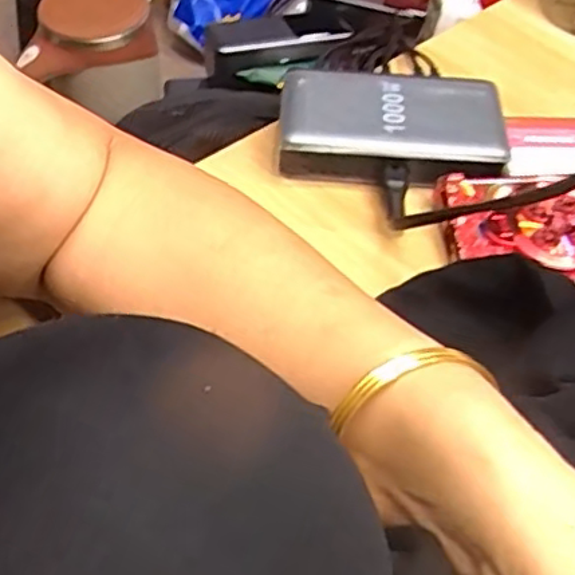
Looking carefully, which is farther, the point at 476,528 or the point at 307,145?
the point at 307,145

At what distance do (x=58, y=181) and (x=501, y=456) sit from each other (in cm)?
17.7

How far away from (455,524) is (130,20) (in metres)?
0.526

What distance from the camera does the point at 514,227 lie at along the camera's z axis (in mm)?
388

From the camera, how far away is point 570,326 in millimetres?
308

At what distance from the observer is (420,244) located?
398 millimetres

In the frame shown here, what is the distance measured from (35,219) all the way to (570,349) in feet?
0.693

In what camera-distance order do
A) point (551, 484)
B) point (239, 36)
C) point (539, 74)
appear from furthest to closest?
point (239, 36), point (539, 74), point (551, 484)

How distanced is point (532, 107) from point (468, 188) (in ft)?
0.377

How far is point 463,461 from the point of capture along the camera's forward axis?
0.623ft

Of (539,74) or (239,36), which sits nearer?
(539,74)

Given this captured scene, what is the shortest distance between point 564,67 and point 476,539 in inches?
16.29

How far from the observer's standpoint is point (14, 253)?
277mm

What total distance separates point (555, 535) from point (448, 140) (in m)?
0.277

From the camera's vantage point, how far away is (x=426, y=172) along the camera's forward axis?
0.407 metres

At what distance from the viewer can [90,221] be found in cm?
28.2

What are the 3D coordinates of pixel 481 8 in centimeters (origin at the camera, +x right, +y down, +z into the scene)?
(15.5, -22.2, 57.6)

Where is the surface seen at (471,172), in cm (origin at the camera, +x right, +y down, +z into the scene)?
(10.2, -6.4, 40.5)

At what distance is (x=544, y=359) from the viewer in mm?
293

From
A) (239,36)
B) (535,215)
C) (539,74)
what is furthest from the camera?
(239,36)

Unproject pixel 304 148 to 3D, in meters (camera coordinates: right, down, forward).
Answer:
(0.010, -0.076, 0.402)

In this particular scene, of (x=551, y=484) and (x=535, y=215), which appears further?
(x=535, y=215)

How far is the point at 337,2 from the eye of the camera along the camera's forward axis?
69.0 cm
